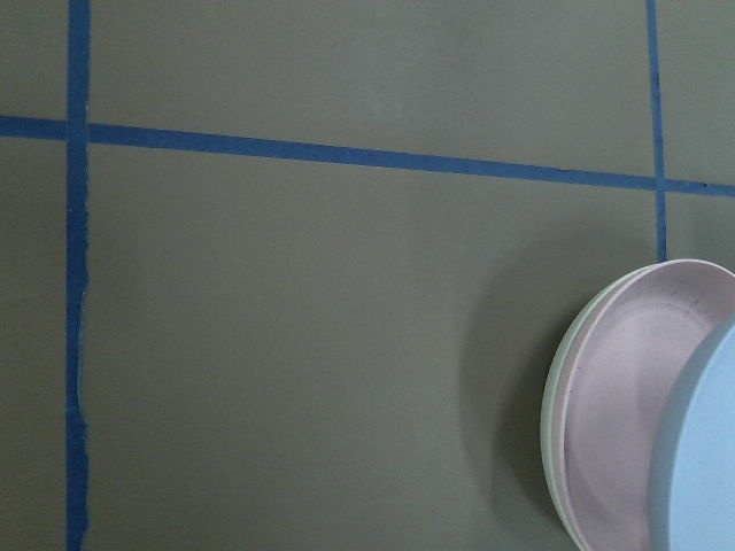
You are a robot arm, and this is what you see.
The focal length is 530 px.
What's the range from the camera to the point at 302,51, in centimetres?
30.7 cm
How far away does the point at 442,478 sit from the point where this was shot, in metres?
0.331 m
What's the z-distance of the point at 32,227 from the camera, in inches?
10.0 in
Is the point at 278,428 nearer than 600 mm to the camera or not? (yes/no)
yes
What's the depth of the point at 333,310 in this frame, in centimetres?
30.9 cm
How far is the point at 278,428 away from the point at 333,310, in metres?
0.072 m
